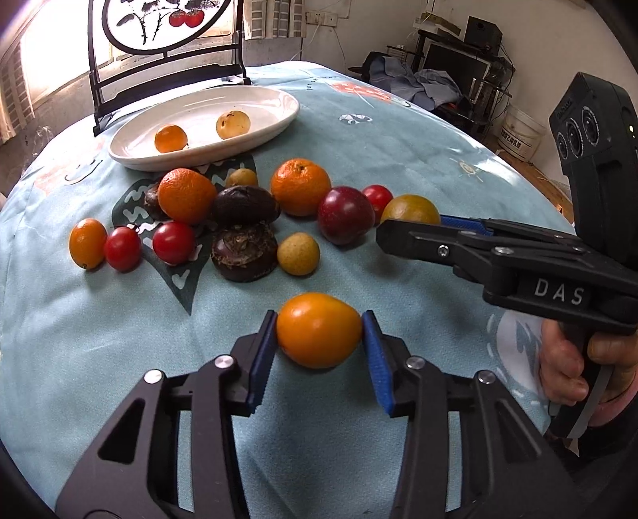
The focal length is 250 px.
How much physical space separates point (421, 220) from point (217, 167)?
0.615ft

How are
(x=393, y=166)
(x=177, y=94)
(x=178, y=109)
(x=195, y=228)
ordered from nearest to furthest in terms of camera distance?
(x=195, y=228), (x=393, y=166), (x=178, y=109), (x=177, y=94)

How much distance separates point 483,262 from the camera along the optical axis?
2.79 inches

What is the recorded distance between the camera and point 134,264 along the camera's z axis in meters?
0.140

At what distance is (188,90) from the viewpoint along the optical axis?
43.9 centimetres

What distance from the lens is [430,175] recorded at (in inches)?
9.31

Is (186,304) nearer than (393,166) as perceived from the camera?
Yes

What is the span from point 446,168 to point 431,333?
0.212 meters

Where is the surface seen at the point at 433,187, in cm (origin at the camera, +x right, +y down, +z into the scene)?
(11.5, -6.7, 22.2)

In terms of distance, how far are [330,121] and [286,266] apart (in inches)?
9.78

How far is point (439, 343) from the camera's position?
0.127 meters

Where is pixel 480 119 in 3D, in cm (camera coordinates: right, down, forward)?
(72.6, -60.0, 80.6)

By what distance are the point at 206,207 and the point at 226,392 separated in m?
0.122

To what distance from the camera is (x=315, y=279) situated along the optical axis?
0.153 m

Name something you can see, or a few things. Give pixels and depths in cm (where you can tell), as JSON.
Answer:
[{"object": "white oval plate", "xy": [278, 116]}, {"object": "smooth orange fruit", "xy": [319, 335], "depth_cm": 10.0}, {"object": "small orange fruit", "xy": [171, 137], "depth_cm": 19.9}, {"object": "dark red plum", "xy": [345, 220], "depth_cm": 15.4}, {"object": "round painted panel", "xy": [167, 24]}, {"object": "light blue tablecloth", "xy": [398, 151], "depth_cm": 26.3}]

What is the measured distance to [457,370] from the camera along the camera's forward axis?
11.4 centimetres

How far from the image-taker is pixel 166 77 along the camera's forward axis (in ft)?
1.164

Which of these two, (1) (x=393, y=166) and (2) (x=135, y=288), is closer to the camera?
(2) (x=135, y=288)
